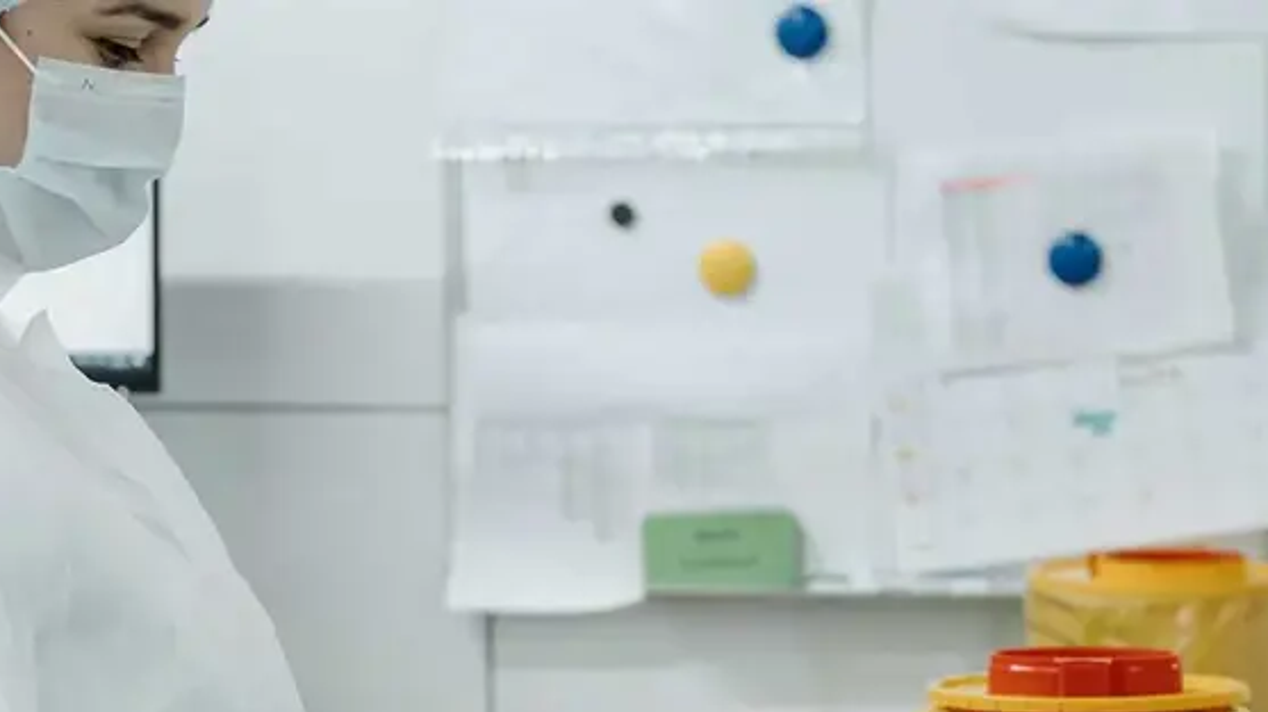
Checking: how far is the white face mask near (67, 164) from my camera right now? Report lengths in m. Digits only.
1.94
Is the surface at (1266, 308) or is the red container lid near (1084, 672) the farther one from the camera?
surface at (1266, 308)
From the camera, how far is the surface at (1162, 32)? Report lengths in m. Digits only.
2.78
Which is the more distant of the surface at (83, 653) and the surface at (606, 435)?
surface at (606, 435)
For the log: distance between the white face mask near (67, 164) and the red container lid near (1084, 672)? Report lengths in m. Digits only.
0.65
Let me check the distance from the surface at (1266, 308) to the surface at (1162, 32). Report lengths in m. Digits only.
0.23
